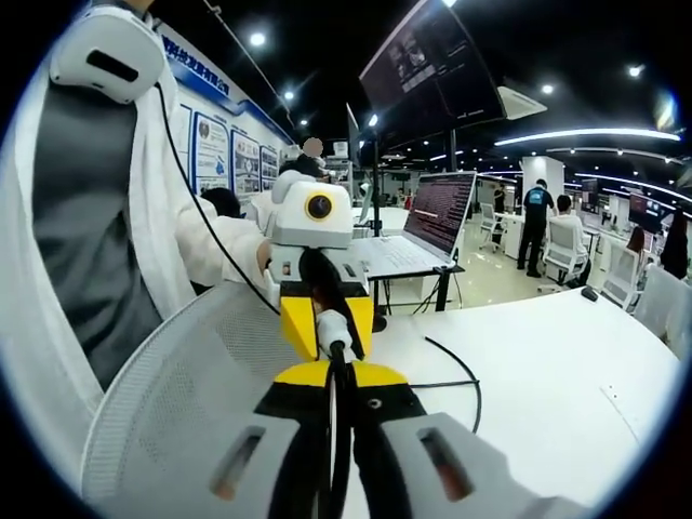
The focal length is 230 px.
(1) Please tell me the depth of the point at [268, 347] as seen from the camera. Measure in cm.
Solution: ~28.7 centimeters
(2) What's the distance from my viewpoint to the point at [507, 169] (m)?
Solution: ~4.500 meters
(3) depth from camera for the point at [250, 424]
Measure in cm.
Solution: ~5.2 centimeters
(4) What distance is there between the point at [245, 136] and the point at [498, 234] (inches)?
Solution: ~180.0 inches
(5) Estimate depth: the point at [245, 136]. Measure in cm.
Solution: ~239.0 centimeters
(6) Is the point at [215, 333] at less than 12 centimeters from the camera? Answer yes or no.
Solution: no
